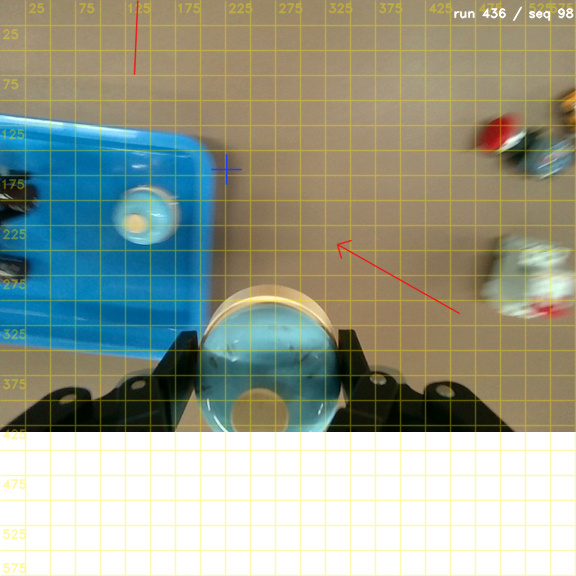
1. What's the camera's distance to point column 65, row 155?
379 mm
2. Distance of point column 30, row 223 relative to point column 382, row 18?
445 mm
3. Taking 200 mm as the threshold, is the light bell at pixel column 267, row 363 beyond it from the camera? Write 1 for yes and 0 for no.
0
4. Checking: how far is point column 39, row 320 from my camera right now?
426 mm
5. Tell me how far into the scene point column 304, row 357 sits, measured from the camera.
130 mm
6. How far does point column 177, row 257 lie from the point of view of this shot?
407 mm
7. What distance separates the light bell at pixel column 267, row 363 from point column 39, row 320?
429 mm
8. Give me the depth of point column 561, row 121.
357 mm
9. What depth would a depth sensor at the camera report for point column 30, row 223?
400 mm
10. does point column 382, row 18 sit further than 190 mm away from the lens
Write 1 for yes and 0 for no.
1
